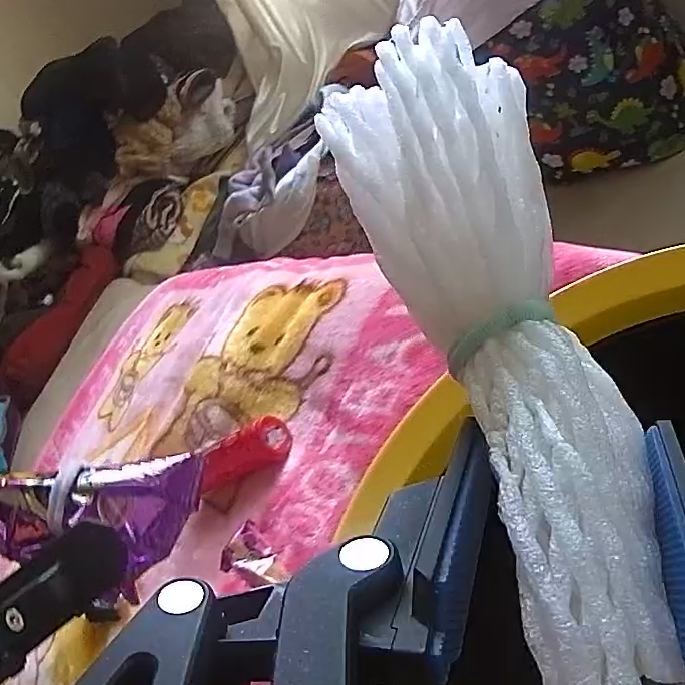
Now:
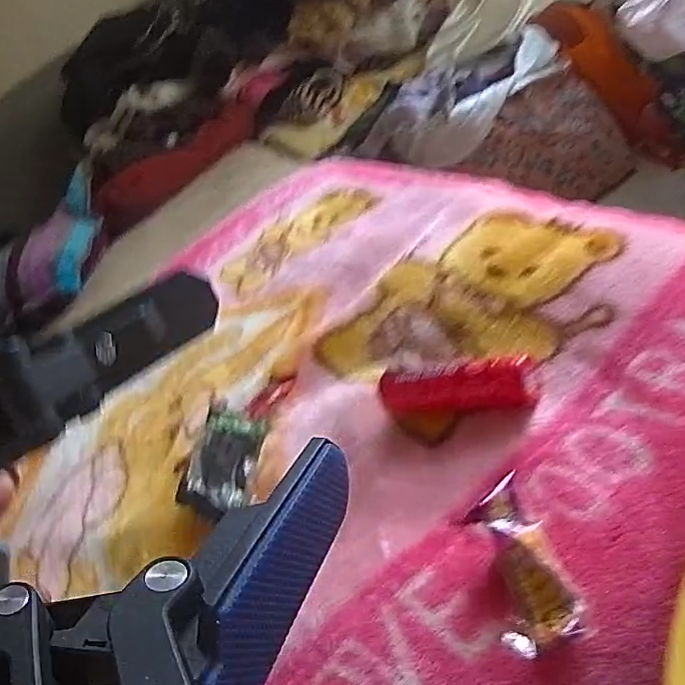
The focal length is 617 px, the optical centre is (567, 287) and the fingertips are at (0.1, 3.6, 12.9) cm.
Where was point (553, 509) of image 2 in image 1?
[294, 541]
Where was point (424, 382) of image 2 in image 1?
[204, 462]
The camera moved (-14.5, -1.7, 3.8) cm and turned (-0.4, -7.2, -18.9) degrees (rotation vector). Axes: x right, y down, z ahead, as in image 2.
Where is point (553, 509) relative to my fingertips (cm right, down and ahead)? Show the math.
Match in image 1: (294, 541)
Lens distortion: too large to triangulate
Depth by eye ≈ 28.1 cm
Right of the camera ≈ -0.7 cm
Down from the camera ≈ 10.6 cm
Offset = (right, down, depth) - fingertips = (-0.7, 10.6, 28.1) - (0.1, 3.6, 12.9) = (-0.8, 7.0, 15.2) cm
Between the fingers? no
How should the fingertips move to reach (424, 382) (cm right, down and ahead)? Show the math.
Match in image 1: (204, 462)
Lens distortion: too large to triangulate
Depth by eye ≈ 34.9 cm
Right of the camera ≈ -8.3 cm
Down from the camera ≈ 5.5 cm
Offset = (right, down, depth) - fingertips = (-8.3, 5.5, 34.9) - (0.1, 3.6, 12.9) = (-8.4, 1.9, 22.0) cm
Between the fingers? no
